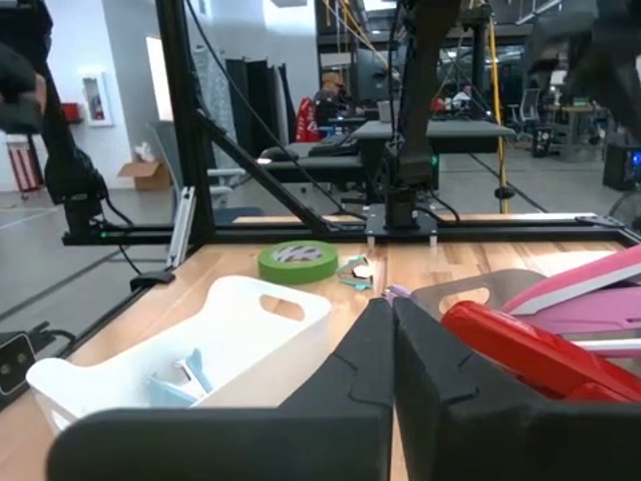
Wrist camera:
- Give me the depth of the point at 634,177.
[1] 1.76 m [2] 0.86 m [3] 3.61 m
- 3
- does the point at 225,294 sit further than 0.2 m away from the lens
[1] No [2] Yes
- 2
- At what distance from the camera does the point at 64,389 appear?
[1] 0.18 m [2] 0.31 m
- 2
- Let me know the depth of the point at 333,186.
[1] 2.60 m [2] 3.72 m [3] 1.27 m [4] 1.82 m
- 3
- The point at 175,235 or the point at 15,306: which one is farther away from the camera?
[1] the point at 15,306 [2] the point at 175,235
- 1
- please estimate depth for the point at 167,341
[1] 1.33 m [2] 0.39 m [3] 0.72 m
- 2
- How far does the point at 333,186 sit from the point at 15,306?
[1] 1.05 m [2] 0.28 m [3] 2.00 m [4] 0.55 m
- 3
